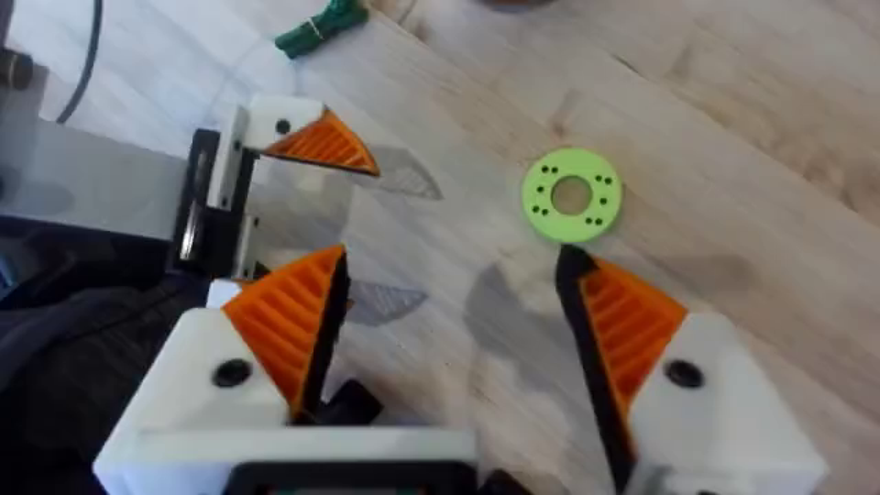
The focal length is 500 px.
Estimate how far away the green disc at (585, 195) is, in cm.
44.1
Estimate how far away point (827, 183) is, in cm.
43.3
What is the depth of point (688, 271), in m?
0.455
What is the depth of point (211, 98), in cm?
55.5
